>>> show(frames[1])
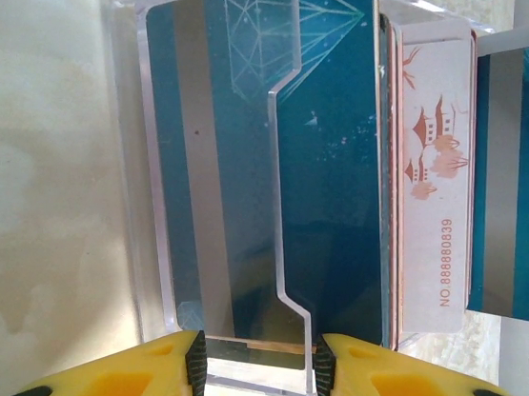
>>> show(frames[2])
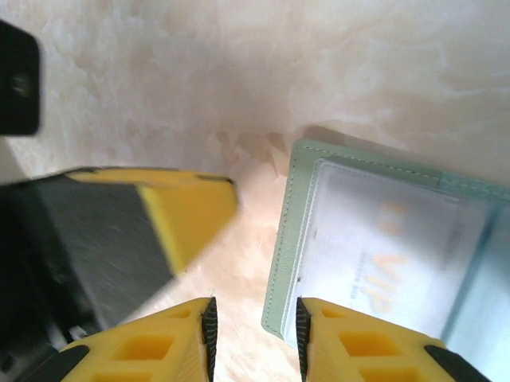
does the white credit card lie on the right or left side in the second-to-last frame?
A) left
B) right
B)
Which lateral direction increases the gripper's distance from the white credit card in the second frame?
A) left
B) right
A)
